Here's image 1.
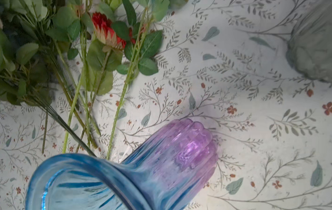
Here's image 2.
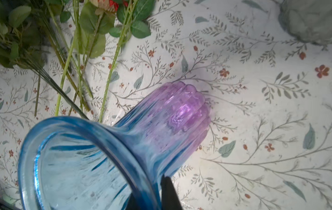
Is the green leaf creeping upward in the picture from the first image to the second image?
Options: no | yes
yes

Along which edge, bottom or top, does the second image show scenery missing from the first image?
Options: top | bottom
bottom

